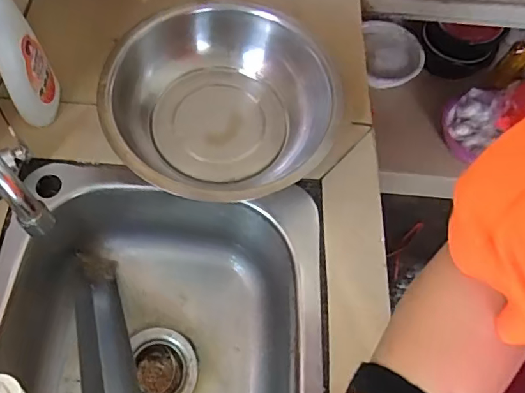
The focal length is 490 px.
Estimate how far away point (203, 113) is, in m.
0.544
